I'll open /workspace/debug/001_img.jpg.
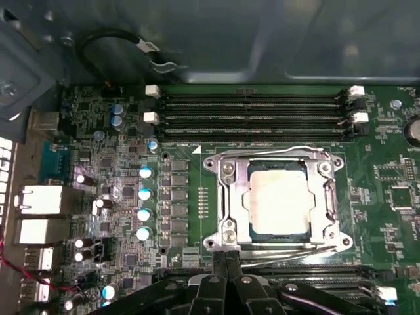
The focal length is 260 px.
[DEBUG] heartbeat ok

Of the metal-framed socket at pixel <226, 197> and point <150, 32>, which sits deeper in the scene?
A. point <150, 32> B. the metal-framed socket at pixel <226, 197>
B.
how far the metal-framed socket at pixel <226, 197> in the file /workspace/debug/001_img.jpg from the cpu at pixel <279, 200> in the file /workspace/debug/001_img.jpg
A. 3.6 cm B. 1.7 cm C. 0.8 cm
A.
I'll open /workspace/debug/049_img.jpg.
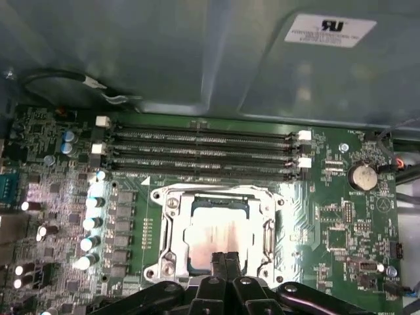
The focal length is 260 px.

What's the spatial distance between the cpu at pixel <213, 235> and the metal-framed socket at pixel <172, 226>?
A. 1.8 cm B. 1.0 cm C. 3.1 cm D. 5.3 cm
C.
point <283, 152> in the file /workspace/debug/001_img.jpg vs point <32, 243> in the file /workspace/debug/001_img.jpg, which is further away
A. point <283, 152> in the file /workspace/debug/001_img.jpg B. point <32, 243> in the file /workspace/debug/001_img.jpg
A.
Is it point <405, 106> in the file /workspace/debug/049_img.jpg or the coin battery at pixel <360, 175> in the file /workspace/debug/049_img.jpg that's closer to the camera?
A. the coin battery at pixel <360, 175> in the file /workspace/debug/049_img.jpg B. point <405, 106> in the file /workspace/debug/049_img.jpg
B.
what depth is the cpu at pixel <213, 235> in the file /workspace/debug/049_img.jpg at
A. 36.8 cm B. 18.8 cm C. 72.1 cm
B.
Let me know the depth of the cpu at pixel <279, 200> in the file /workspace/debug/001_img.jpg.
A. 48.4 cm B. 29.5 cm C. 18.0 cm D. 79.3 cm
C.
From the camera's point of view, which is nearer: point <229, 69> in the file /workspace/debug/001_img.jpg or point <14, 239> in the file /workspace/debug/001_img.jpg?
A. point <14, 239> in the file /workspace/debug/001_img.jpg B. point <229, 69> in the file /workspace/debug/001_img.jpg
A.
